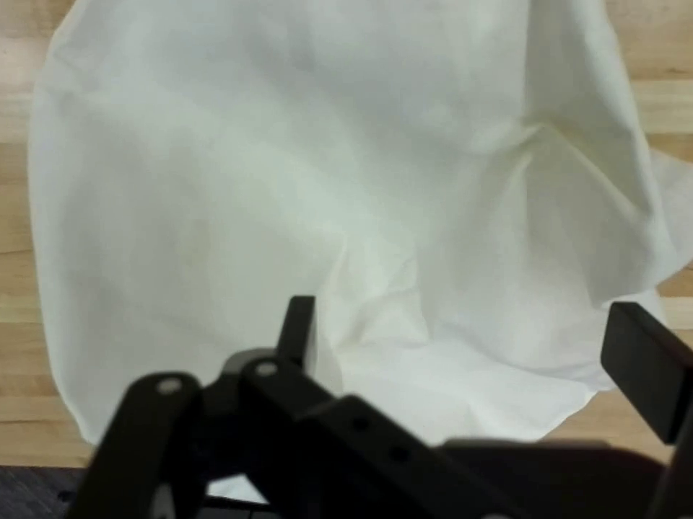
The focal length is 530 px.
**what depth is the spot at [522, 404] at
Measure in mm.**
Roughly 342 mm.

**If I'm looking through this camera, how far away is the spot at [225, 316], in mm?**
Roughly 269 mm.

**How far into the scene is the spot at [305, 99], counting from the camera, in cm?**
Roughly 22.3 cm.

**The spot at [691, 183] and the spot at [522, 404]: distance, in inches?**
Roughly 8.1 in.

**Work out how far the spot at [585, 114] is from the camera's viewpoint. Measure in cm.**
Roughly 16.4 cm.

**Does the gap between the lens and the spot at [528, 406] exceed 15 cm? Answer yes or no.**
Yes.

